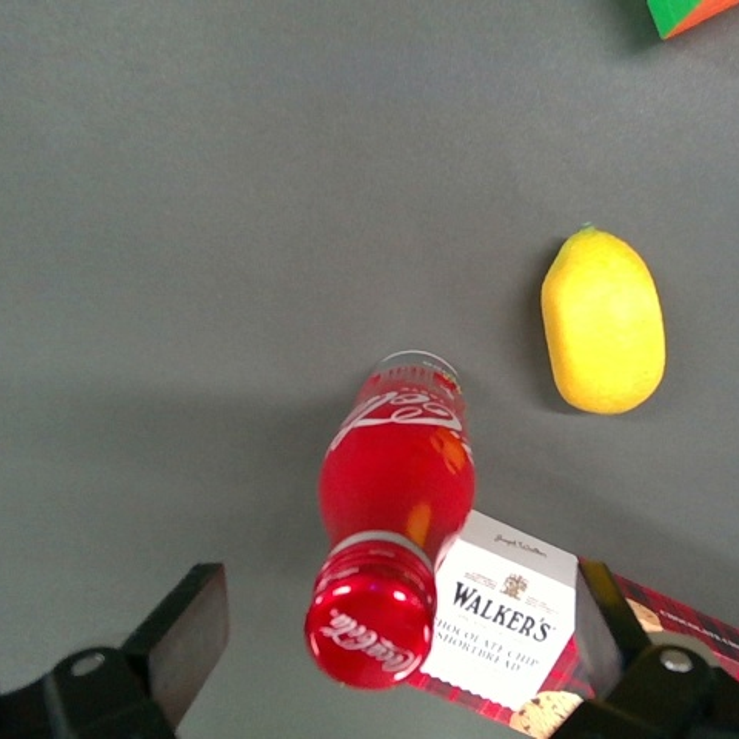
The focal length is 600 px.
Does the smooth yellow lemon come after or before the image centre in a right-to-left scan?
[A] after
[B] before
Answer: [B]
A guess about which side of the coke bottle at x=388, y=516 the smooth yellow lemon is on turned out correct. Which side was guessed, right or left?
[A] right
[B] left
Answer: [A]
Pulled directly away from the camera, would the coke bottle at x=388, y=516 lead the way ahead of the smooth yellow lemon?
[A] no
[B] yes
Answer: [A]
In a camera coordinate system whose z axis points into the scene, would the smooth yellow lemon sit at a higher z than the coke bottle at x=388, y=516?
[A] no
[B] yes
Answer: [B]
